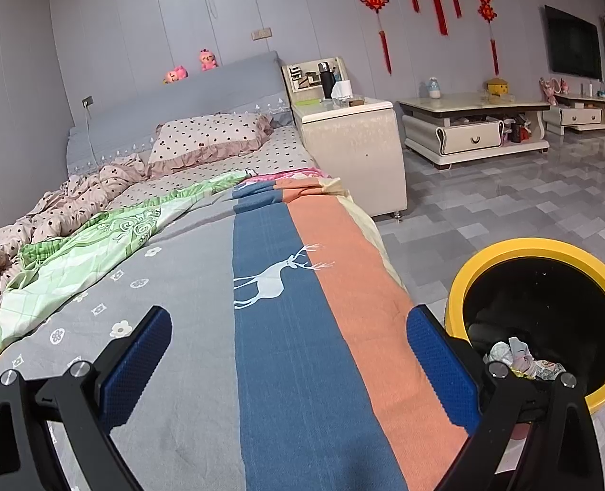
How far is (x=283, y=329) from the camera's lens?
1.175ft

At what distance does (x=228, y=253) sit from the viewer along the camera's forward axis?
56.6 centimetres

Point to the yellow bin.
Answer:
(522, 248)

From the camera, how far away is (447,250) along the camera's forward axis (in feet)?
3.92

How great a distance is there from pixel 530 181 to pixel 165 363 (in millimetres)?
2181

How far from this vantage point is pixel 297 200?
26.68 inches

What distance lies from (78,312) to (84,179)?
154.8cm

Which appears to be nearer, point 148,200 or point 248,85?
point 148,200

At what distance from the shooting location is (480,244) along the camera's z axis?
3.817ft

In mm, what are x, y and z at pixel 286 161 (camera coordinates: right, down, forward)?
(-63, -341, 1161)

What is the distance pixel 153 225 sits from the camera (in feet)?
2.51

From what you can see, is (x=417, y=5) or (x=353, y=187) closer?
(x=353, y=187)

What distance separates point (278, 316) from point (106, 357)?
12.42 inches

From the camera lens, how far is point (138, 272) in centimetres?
59.0

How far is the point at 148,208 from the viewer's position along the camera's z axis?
0.90 m

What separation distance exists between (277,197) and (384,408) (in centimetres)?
55.4

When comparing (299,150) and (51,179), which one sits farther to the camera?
(51,179)

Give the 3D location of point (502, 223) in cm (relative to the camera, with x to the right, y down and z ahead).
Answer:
(102.2, -9.2, 124.2)
